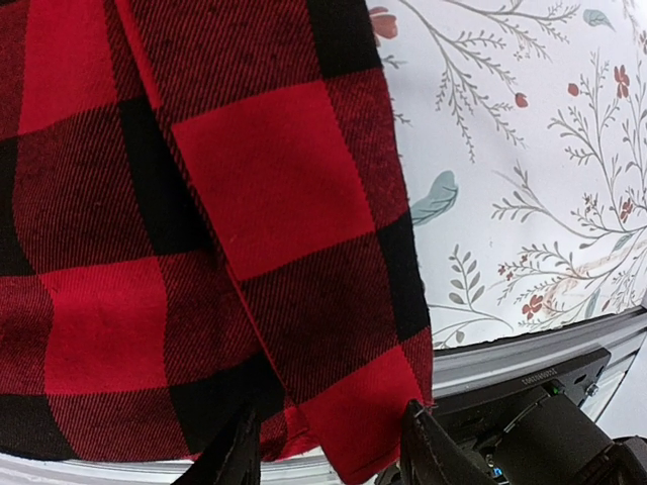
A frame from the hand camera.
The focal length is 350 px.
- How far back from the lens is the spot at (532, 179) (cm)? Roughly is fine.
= 12
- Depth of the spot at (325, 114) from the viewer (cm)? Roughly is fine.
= 8
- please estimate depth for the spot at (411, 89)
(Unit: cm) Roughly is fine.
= 10
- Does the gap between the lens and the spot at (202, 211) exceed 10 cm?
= nope
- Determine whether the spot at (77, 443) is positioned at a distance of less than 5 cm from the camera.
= nope
